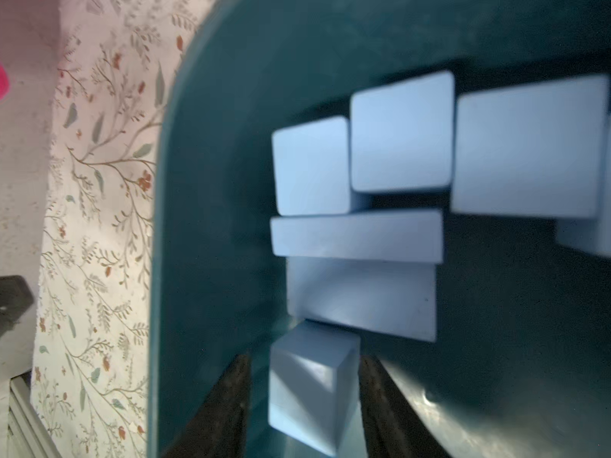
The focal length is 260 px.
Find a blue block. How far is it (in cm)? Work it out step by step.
Position in the image: (400, 113)
Edges: (351, 133), (452, 131)
Size in pixels = √((452 − 351)² + (133 − 131)²) = 101 px
True size ≈ 2.9 cm
Distance = focal length × true size / size in pixels = 260 × 2.9 / 101 = 7.5 cm
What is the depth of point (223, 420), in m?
0.065
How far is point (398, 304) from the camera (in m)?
0.089
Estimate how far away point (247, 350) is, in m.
0.118
